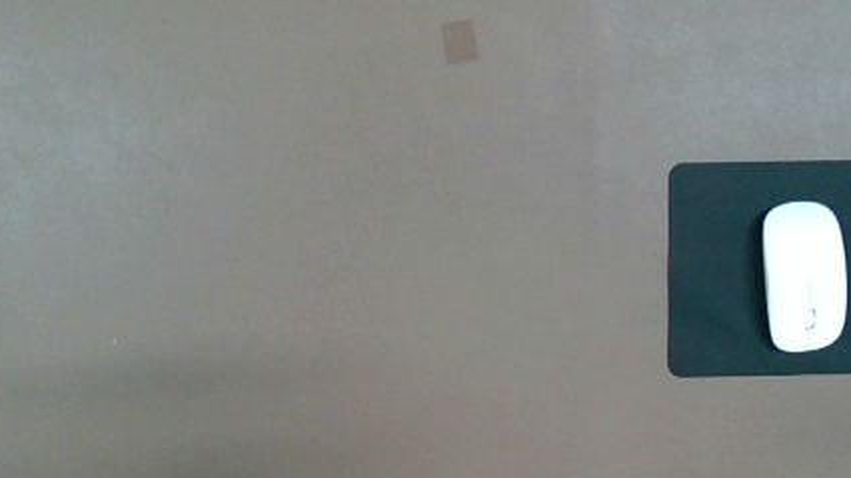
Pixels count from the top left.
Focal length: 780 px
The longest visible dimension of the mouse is 4 inches.
